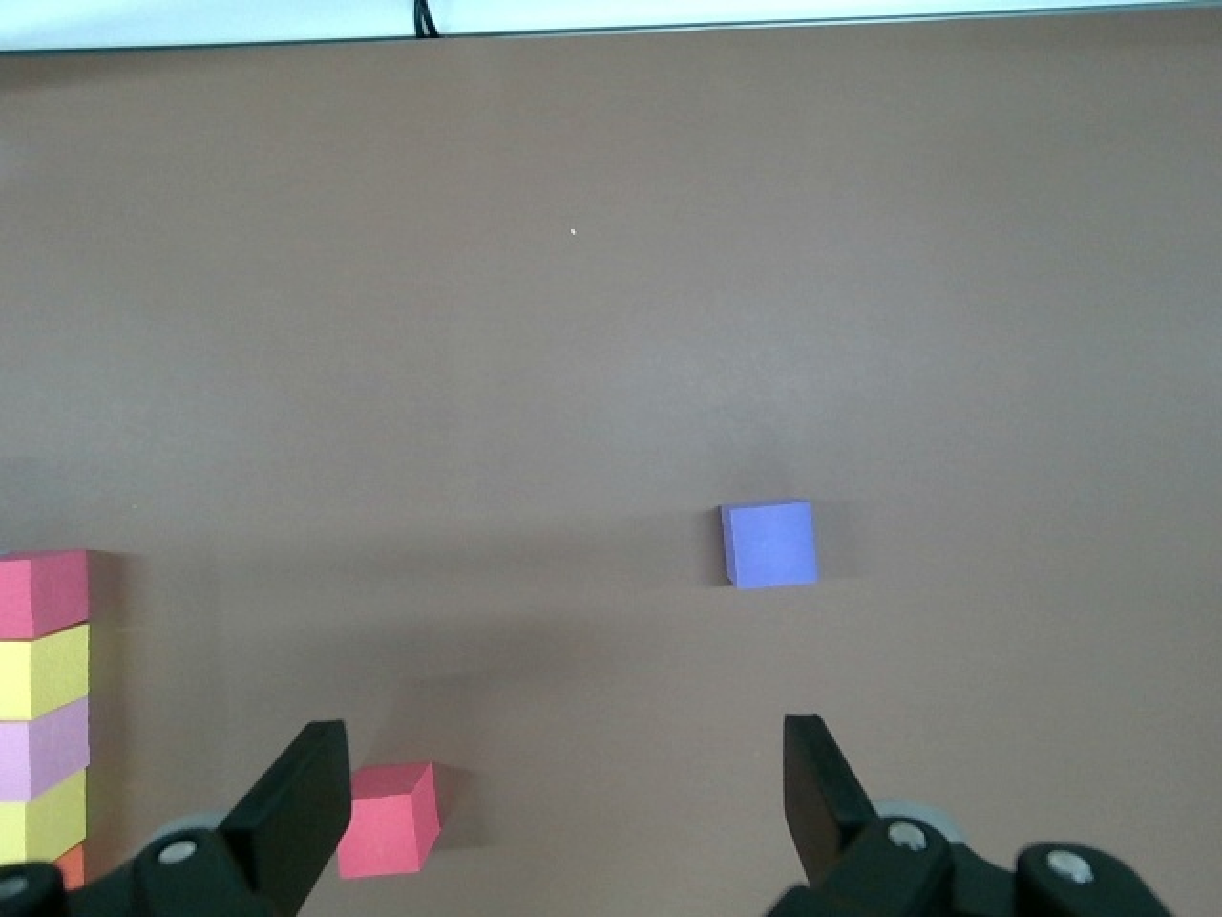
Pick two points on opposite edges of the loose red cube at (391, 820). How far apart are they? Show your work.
Actual span ≈ 8.1 cm
Endpoints: (391, 765), (391, 875)
Apparent span = 875 − 765 = 110 px
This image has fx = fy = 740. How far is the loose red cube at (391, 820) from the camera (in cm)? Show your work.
Distance from the camera = focal length × actual span ÷ apparent span = 740 × 8.1 ÷ 110 = 54.5 cm
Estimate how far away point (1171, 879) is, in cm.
60.0
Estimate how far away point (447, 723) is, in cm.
60.9
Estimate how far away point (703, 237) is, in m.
0.602
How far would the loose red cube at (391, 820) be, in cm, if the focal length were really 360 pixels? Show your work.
Distance from the camera = focal length × actual span ÷ apparent span = 360 × 8.1 ÷ 110 = 26.5 cm
